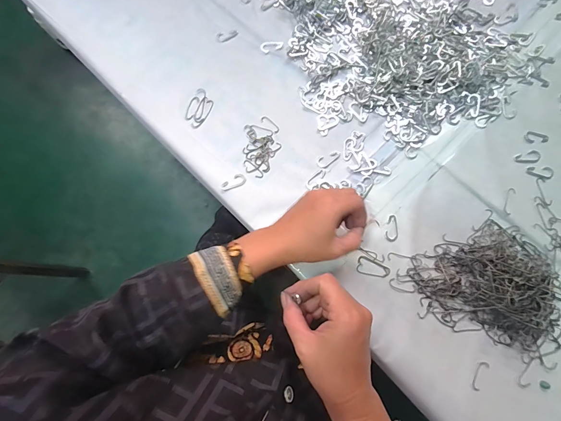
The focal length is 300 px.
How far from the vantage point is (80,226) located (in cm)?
127.5

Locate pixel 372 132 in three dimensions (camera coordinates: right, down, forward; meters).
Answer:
(0.142, -0.119, 0.445)

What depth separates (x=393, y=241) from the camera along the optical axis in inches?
15.88

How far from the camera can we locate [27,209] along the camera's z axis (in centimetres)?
134.6

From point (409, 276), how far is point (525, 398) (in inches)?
7.44

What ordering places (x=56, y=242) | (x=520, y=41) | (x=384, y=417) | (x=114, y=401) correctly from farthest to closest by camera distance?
1. (x=56, y=242)
2. (x=520, y=41)
3. (x=384, y=417)
4. (x=114, y=401)

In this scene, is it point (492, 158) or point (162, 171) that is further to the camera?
point (162, 171)

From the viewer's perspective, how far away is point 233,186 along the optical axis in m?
0.434

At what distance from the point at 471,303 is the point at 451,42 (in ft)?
1.357

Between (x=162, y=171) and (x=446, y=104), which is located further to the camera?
(x=162, y=171)

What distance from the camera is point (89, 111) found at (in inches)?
55.36

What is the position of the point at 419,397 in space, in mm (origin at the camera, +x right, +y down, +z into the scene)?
(166, 222, 354)

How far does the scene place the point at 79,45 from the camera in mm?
530

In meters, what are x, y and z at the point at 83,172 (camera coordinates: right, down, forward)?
(-0.878, -0.172, 1.376)

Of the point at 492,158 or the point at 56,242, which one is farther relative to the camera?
the point at 56,242

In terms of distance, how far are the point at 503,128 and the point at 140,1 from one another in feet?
2.171

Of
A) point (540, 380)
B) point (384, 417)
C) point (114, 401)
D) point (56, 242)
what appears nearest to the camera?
point (114, 401)

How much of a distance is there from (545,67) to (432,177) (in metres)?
0.285

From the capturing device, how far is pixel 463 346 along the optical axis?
1.202ft

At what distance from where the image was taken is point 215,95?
481 mm

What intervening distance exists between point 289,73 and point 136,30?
0.292m

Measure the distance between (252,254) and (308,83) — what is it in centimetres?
30.8

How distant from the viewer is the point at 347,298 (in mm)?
254
